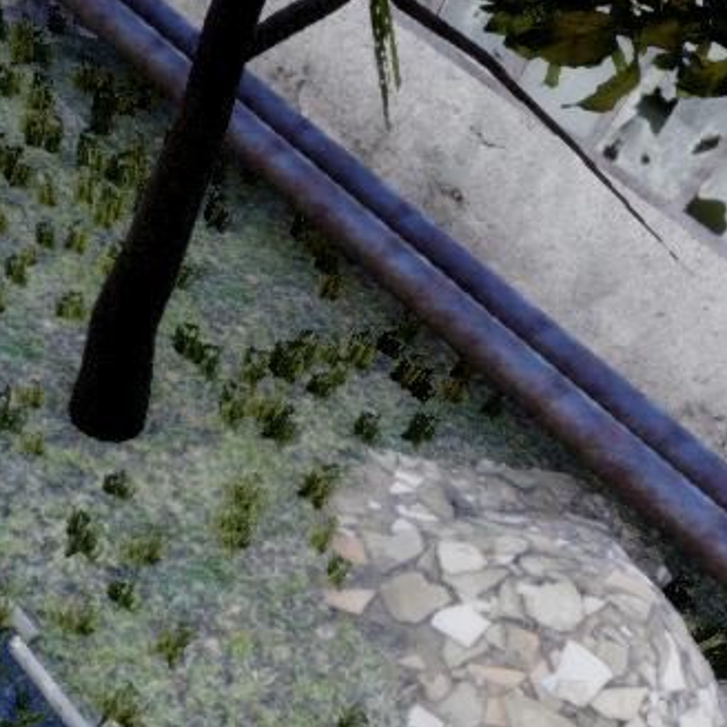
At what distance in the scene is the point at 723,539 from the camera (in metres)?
7.33

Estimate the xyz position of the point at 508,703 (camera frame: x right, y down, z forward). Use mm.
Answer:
(1175, 2776, 5507)

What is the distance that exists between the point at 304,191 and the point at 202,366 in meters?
3.04

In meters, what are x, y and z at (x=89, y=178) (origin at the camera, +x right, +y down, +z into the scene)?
(-3.48, -2.25, 9.15)

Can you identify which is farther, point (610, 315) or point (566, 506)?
point (610, 315)

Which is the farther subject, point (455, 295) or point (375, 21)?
point (455, 295)

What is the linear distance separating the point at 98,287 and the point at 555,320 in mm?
5977

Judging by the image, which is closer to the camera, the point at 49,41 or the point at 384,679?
the point at 384,679

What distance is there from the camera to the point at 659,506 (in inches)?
298

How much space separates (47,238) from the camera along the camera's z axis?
8.11 m

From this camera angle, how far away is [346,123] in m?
11.5

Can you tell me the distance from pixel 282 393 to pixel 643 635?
4350 millimetres

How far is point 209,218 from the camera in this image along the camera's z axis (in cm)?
1008

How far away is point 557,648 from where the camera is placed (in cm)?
578

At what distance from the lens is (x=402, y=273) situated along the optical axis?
29.1 feet

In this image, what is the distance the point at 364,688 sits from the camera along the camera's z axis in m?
5.55

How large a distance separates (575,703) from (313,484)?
297 cm

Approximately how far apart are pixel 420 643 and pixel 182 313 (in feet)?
15.2

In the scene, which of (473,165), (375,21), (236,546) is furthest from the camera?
(473,165)

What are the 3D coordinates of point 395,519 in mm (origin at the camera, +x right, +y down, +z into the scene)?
(314, 1649, 7224)

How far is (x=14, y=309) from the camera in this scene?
719 centimetres

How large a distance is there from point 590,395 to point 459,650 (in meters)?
3.99

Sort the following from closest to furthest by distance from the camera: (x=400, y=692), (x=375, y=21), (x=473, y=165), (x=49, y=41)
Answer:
(x=375, y=21) → (x=400, y=692) → (x=473, y=165) → (x=49, y=41)
